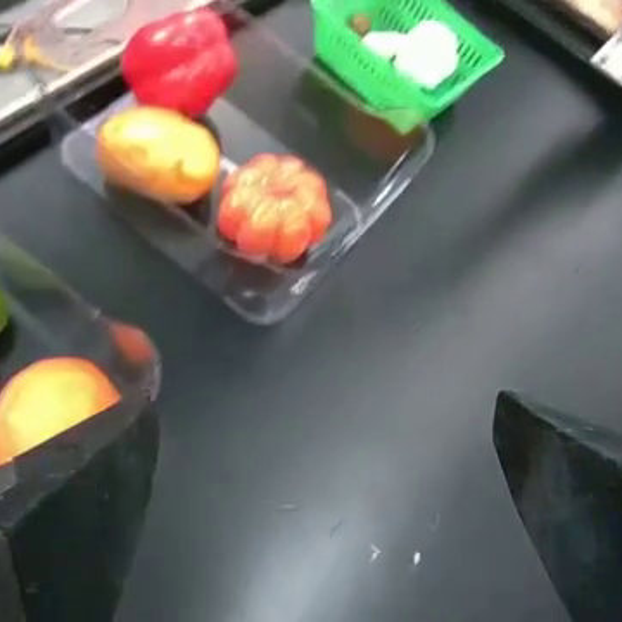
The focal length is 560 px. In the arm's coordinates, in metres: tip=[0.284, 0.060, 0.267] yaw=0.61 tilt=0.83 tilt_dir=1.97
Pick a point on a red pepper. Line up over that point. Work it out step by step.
Red pepper: pixel (177, 57)
Spot straight below the gripper: (202, 535)
Gap right in the picture ≈ -0.046 m
Gap up in the picture ≈ 0.320 m
Picture right, in the arm's axes = (cos(yaw), sin(yaw)) = (cos(0.61), sin(0.61)) = (0.820, 0.573)
Picture up, in the arm's axes = (-sin(yaw), cos(yaw)) = (-0.573, 0.820)
Move = gap right * picture right + gap up * picture up = -0.046 * (0.820, 0.573) + 0.320 * (-0.573, 0.820) = (-0.221, 0.236) m
Target = tip + move = (0.284, 0.060) + (-0.221, 0.236) = (0.063, 0.296) m
Length of the move = sqrt((-0.221)^2 + 0.236^2) = 0.323 m
Lined up already (within 0.02 m)? 0.323 >= 0.02, so no
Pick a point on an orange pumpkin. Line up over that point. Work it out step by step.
Orange pumpkin: pixel (272, 209)
Spot straight below the gripper: (202, 535)
Gap right in the picture ≈ 0.030 m
Gap up in the picture ≈ 0.206 m
Picture right, in the arm's axes = (cos(yaw), sin(yaw)) = (cos(0.61), sin(0.61)) = (0.820, 0.573)
Picture up, in the arm's axes = (-sin(yaw), cos(yaw)) = (-0.573, 0.820)
Move = gap right * picture right + gap up * picture up = 0.030 * (0.820, 0.573) + 0.206 * (-0.573, 0.820) = (-0.093, 0.186) m
Target = tip + move = (0.284, 0.060) + (-0.093, 0.186) = (0.191, 0.246) m
Length of the move = sqrt((-0.093)^2 + 0.186^2) = 0.208 m
Lined up already (within 0.02 m)? 0.208 >= 0.02, so no
